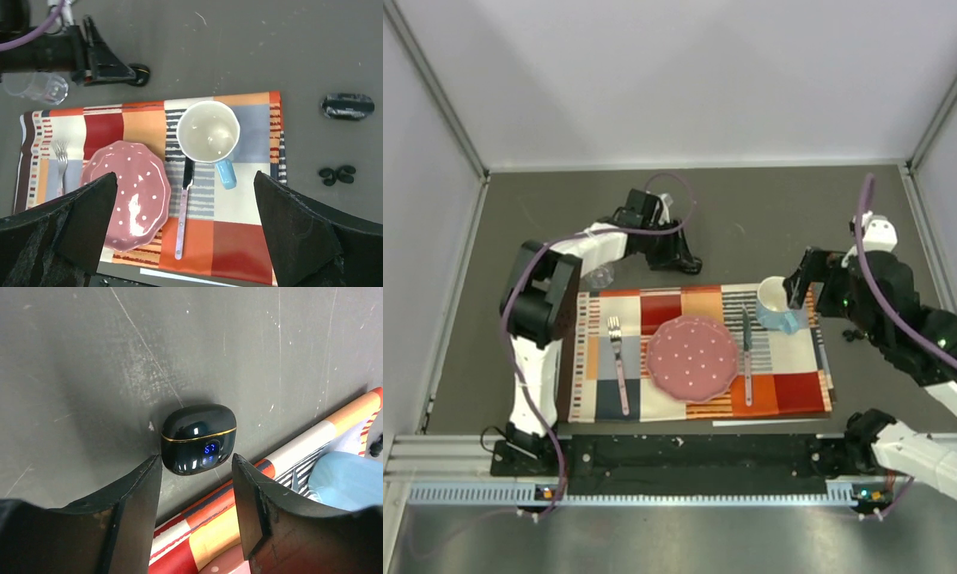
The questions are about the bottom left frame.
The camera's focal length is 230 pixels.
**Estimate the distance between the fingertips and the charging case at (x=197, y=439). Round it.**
Approx. 2 cm.

